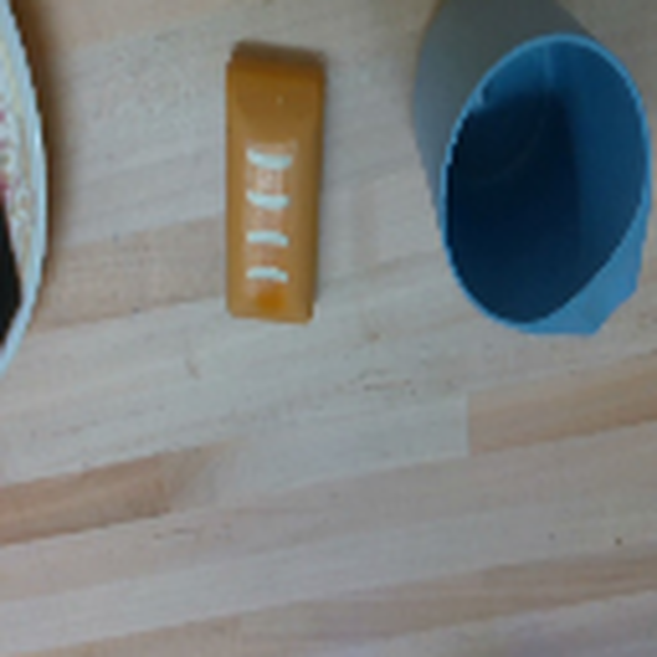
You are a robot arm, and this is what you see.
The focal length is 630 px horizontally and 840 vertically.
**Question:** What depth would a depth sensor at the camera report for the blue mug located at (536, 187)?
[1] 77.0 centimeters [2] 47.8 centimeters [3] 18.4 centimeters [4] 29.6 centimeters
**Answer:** [4] 29.6 centimeters

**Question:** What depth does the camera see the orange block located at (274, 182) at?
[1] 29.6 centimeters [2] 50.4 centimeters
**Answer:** [1] 29.6 centimeters

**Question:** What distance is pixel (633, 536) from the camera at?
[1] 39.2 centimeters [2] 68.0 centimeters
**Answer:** [1] 39.2 centimeters

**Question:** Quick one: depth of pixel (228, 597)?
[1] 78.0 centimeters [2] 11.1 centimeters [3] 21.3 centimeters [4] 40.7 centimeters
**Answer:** [4] 40.7 centimeters

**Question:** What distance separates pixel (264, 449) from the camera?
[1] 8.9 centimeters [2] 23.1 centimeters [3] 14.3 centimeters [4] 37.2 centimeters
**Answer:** [4] 37.2 centimeters

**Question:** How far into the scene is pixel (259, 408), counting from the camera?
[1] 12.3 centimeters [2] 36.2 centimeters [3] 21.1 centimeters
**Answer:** [2] 36.2 centimeters

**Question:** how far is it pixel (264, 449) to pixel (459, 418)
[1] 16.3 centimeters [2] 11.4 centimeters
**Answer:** [2] 11.4 centimeters

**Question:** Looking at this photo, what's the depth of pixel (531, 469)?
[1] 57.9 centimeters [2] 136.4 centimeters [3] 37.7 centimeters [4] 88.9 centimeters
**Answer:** [3] 37.7 centimeters

